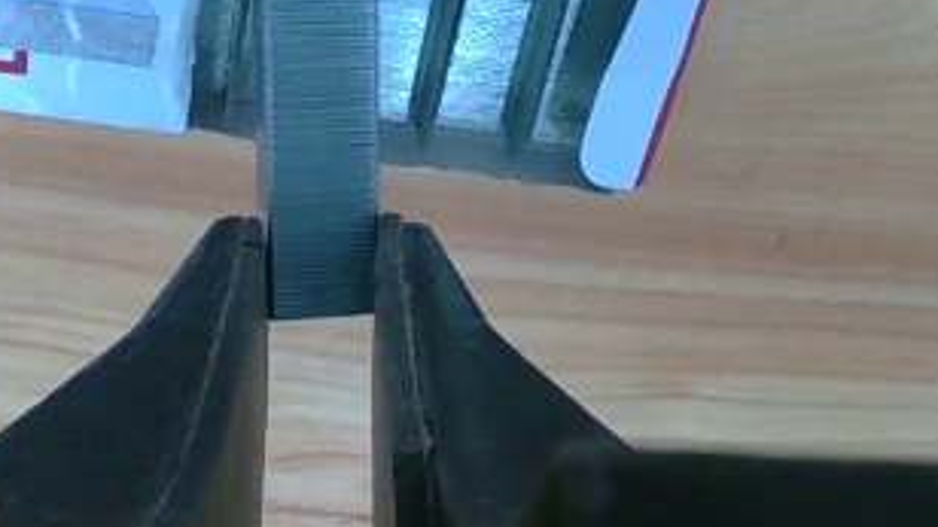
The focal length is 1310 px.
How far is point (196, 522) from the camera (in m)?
0.074
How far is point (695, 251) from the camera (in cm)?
18.8
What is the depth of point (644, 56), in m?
0.162
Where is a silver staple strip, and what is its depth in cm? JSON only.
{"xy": [312, 28], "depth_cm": 14.3}
